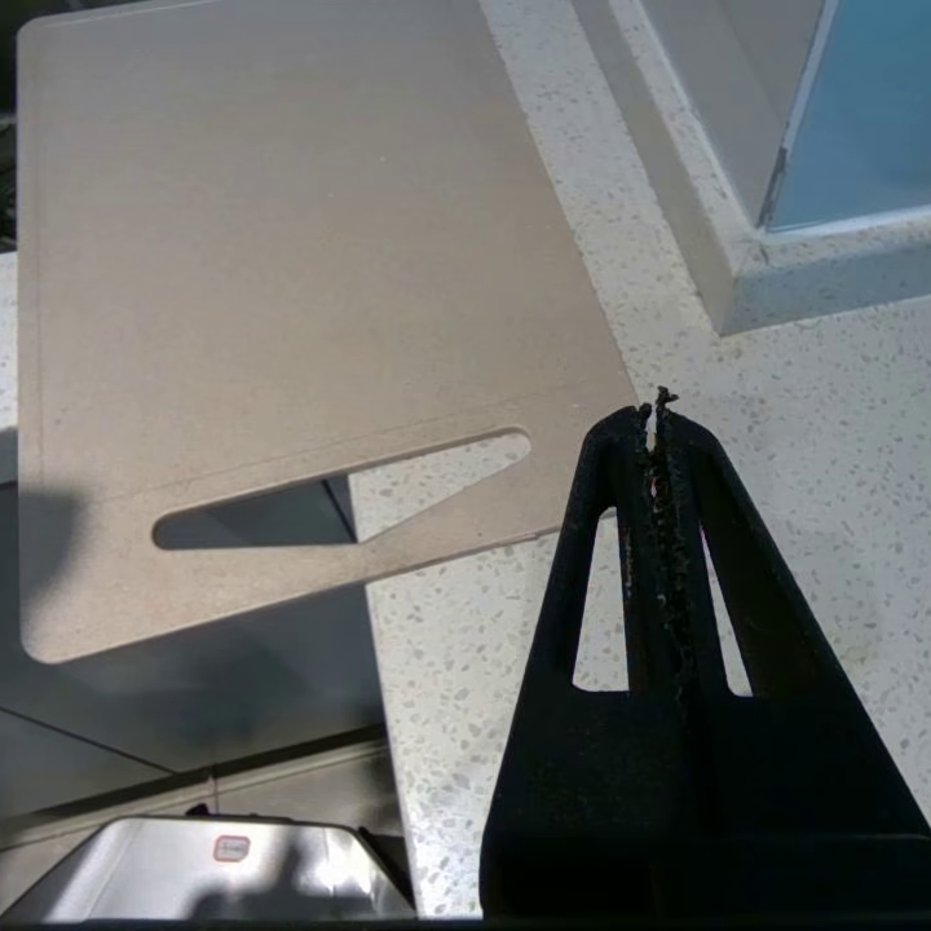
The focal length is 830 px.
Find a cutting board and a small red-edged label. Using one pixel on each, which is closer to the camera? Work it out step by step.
Cutting board: at (310, 308), depth ≈ 37.0 cm
Small red-edged label: at (230, 845), depth ≈ 87.1 cm
Compare the depths: 37.0 < 87.1
Closer: cutting board
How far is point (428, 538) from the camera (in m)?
0.32
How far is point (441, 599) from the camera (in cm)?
31.5
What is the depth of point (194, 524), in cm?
32.5
